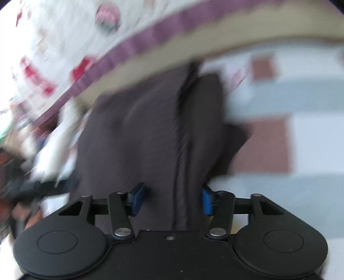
200 millimetres — is the point at (174, 205) closer than that to the camera? Write 1 for yes and 0 for no.
Answer:
1
Is the cartoon-print quilt @ (64, 38) more remote from the camera than the point at (148, 265)? Write 1 for yes and 0 for no.
Answer:
1
how about the point at (298, 83), is it farther than 60 millimetres from the camera
Write 1 for yes and 0 for no.
Answer:
1
What's the depth to the point at (196, 24)? No need to be exact.
Answer:
Around 216 millimetres.
Need the farther of the point at (140, 21) and the point at (255, 243) from the camera.
Answer:
The point at (140, 21).
